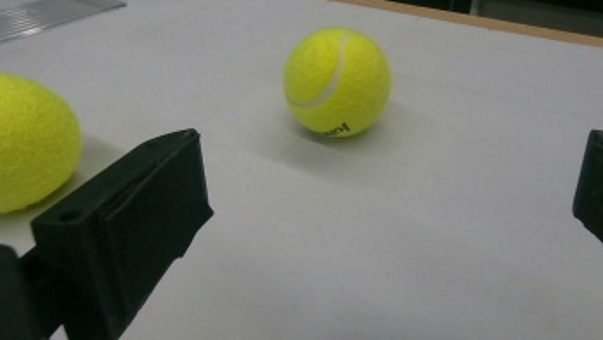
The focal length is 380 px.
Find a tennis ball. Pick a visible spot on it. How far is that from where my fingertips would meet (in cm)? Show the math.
Where the fingertips would meet: pixel (387, 153), depth ≈ 11.2 cm
Tennis ball: pixel (35, 132), depth ≈ 16.8 cm
Ahead = object depth - fingertip depth = 16.8 - 11.2 = 5.6 cm
Right of the fingertips ≈ -15.4 cm
Down from the fingertips ≈ -0.6 cm
Distance = √(ahead² + right² + down²) = √(5.6² + (-15.4)² + (-0.6)²) = 16.4 cm
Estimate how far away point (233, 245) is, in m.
0.176
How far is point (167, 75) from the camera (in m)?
0.304
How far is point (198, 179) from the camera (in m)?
0.085
